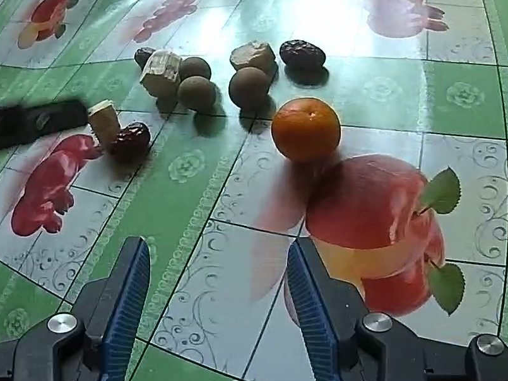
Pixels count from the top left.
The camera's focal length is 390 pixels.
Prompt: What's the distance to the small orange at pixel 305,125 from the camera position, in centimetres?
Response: 17.8 centimetres

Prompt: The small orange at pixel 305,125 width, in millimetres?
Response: 34 millimetres

